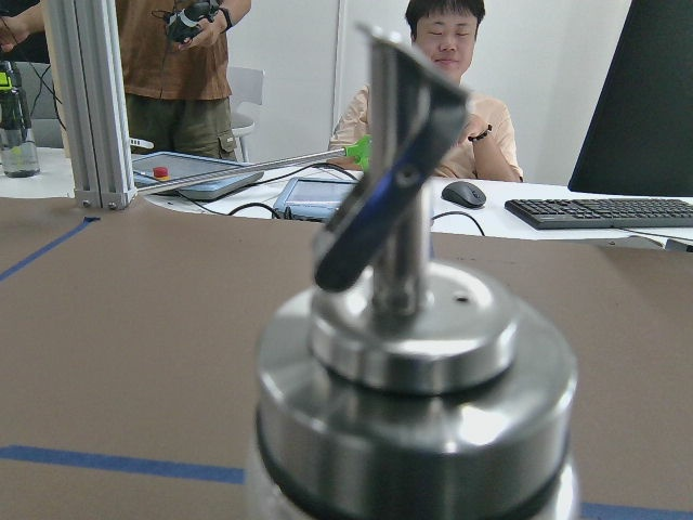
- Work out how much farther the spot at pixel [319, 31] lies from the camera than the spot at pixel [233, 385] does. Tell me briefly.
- It's 196.0 cm deeper.
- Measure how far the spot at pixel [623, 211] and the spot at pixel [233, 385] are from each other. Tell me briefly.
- About 97.1 cm, straight-line.
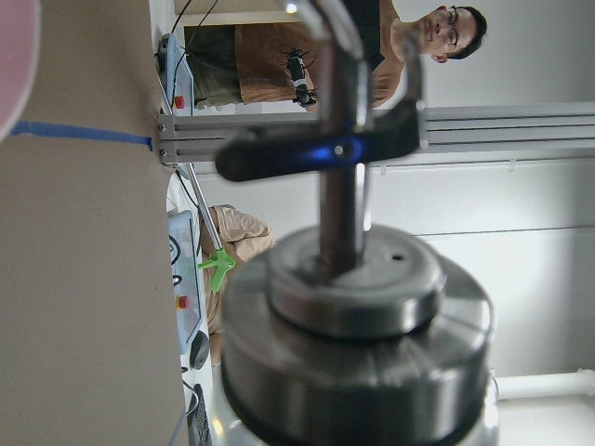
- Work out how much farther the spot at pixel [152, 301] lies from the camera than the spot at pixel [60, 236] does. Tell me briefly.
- It's 20.4 cm deeper.
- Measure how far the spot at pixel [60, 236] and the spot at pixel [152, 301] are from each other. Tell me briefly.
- About 22.2 cm, straight-line.
